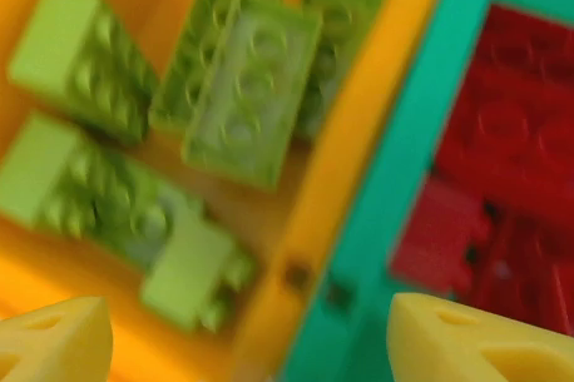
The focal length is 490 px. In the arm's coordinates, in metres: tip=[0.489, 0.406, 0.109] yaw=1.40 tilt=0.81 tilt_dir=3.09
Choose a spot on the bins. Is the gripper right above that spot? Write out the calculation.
Bins: pixel (365, 147)
Where the gripper would land: (252, 320)
Gap right in the picture ≈ 0.025 m
Gap up in the picture ≈ 0.036 m
Picture right, in the arm's axes = (cos(yaw), sin(yaw)) = (cos(1.40), sin(1.40)) = (0.170, 0.985)
Picture up, in the arm's axes = (-sin(yaw), cos(yaw)) = (-0.985, 0.170)
Move = gap right × picture right + gap up × picture up = 0.025 × (0.170, 0.985) + 0.036 × (-0.985, 0.170) = (-0.031, 0.031) m
Goal = tip + move = (0.489, 0.406) + (-0.031, 0.031) = (0.458, 0.437) m
Distance to move = √((-0.031)² + 0.031²) = 0.044 m
Lined up (within 0.02 m)? 0.044 ≥ 0.02, so no
